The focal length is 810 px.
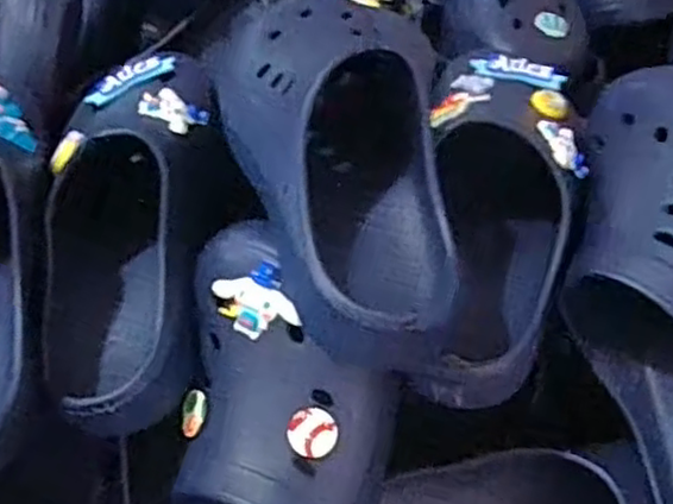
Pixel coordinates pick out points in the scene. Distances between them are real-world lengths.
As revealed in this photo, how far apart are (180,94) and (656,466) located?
38.6 cm

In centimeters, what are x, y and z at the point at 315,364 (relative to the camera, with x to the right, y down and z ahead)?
(-1.2, 6.2, 45.0)

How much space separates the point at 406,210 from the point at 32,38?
1.064 ft

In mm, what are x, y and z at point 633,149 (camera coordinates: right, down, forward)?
(180, -63, 491)

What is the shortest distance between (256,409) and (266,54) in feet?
0.69

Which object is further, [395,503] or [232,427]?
[395,503]

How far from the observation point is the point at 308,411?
441 millimetres

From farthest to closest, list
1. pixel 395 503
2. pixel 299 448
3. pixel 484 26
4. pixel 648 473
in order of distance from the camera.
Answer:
1. pixel 484 26
2. pixel 395 503
3. pixel 648 473
4. pixel 299 448

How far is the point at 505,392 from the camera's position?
0.45 m

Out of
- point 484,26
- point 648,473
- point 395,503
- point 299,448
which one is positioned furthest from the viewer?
point 484,26

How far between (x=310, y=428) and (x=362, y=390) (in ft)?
0.12

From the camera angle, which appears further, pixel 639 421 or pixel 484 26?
pixel 484 26

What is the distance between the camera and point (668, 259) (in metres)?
0.44

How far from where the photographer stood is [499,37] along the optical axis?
0.68 m

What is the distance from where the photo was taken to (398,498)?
538 millimetres

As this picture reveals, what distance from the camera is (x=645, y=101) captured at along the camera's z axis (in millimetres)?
509

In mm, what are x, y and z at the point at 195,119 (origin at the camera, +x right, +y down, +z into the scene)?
(-91, -86, 526)

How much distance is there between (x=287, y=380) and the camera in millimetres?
450

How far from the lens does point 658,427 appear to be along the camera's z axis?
19.31 inches

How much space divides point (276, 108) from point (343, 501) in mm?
219

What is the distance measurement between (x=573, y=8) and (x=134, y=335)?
475 mm

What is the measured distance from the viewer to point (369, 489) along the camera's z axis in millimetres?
458

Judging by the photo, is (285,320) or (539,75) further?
(539,75)
